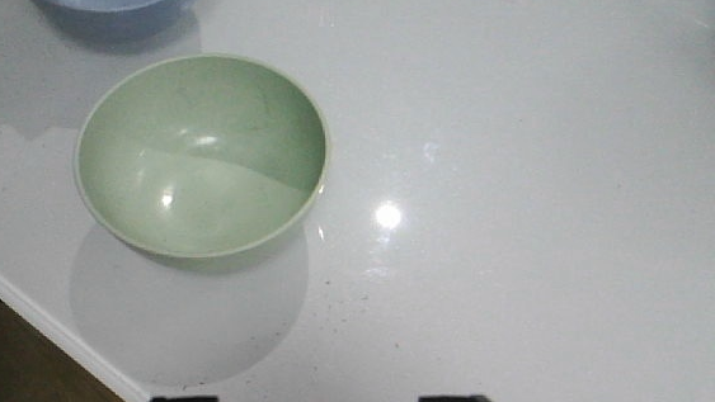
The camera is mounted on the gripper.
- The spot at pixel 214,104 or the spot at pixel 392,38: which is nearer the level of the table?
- the spot at pixel 392,38
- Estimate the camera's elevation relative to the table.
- 12.8 in
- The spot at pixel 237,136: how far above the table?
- 1.0 in
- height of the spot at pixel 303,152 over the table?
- 1.7 in
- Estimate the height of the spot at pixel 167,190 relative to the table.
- 0.7 in
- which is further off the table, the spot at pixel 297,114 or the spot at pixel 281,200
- the spot at pixel 297,114
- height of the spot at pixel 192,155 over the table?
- 0.8 in
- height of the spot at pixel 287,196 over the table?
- 0.8 in
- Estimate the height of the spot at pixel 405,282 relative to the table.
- 0.0 in
